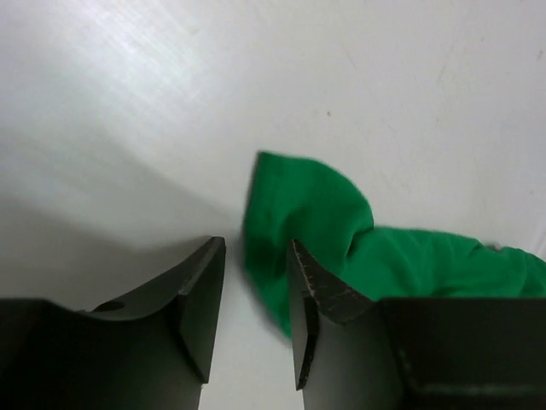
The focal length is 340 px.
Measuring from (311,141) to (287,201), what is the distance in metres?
0.033

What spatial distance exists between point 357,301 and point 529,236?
1.939ft

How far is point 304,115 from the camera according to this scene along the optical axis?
0.161m

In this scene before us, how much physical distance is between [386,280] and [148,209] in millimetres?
182

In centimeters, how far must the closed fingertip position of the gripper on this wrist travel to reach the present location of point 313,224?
4.3

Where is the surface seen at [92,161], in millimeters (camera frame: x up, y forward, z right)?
(15, 110, -57)

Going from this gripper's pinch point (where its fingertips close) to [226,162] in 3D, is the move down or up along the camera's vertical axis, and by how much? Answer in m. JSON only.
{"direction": "up", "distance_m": 0.036}

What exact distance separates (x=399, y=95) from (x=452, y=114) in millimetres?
77

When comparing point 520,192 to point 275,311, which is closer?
point 275,311

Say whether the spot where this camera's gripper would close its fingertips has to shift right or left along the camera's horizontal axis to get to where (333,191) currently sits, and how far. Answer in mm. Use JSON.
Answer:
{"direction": "right", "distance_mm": 42}

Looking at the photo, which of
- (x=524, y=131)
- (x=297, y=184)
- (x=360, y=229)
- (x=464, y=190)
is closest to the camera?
(x=297, y=184)

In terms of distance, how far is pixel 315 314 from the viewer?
0.075 meters

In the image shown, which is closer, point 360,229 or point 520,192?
point 360,229

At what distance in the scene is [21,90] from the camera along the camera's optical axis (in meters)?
0.093

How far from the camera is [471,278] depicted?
0.329 m

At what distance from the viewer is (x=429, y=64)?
0.701 ft

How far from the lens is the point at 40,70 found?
0.095 meters

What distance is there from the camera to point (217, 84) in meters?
0.129

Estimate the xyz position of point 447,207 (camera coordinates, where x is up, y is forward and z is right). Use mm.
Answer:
(0, 296, 161)

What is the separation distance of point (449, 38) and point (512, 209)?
0.987ft

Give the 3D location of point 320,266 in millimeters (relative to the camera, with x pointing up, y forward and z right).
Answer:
(-18, 105, 17)

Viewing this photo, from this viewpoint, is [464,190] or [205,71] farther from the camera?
[464,190]

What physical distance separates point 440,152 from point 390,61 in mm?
103

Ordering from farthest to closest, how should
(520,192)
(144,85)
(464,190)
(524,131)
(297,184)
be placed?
1. (520,192)
2. (524,131)
3. (464,190)
4. (297,184)
5. (144,85)

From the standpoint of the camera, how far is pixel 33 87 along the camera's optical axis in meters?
0.095

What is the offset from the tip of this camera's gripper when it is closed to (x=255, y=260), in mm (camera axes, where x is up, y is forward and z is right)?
(-9, 16, 0)

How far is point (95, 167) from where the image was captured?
111 millimetres
